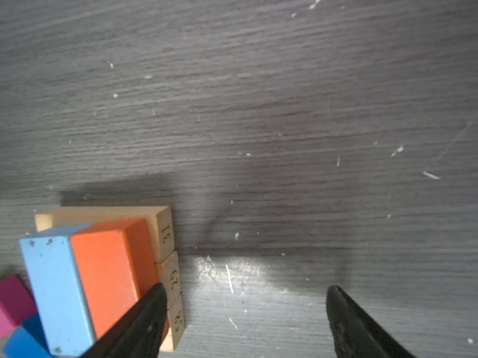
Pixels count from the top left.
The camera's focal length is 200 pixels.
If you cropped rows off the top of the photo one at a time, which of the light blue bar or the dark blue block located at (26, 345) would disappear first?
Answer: The light blue bar.
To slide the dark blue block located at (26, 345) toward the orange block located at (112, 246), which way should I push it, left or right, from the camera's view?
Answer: Right.
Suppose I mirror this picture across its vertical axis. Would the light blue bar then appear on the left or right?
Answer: Right.
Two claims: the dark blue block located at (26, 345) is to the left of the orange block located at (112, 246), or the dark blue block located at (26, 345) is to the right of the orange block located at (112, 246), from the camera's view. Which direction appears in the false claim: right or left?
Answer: Right.
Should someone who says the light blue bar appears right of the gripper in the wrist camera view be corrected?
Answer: Yes.
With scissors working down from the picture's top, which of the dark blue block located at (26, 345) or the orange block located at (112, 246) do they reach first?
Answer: The orange block.
